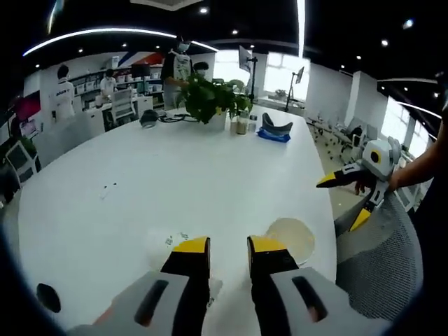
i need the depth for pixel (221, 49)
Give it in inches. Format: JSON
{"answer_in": 180}
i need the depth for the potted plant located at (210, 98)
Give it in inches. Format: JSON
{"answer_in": 24}
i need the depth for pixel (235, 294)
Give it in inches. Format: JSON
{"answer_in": 7}
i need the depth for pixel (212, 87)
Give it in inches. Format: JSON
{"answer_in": 24}
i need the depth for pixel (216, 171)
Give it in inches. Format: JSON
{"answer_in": 18}
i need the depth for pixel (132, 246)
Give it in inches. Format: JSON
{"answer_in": 8}
